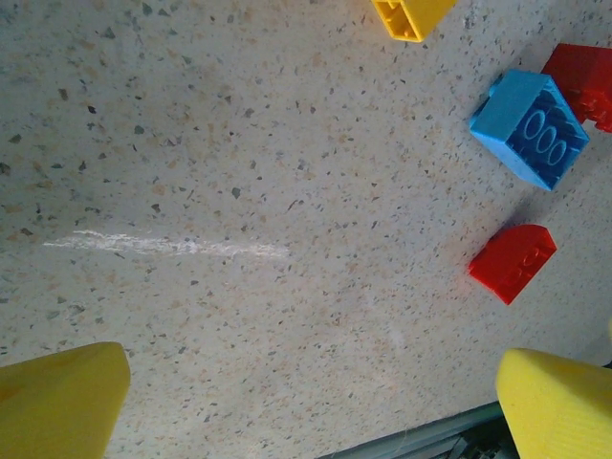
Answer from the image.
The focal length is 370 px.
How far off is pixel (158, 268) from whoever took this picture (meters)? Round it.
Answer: 0.13m.
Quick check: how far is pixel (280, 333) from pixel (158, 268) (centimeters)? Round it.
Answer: 7cm.
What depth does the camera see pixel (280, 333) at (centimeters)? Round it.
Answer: 18cm.
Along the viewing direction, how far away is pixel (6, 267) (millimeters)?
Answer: 111mm.
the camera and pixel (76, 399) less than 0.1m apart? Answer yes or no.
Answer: Yes.
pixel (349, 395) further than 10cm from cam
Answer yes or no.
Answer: Yes.
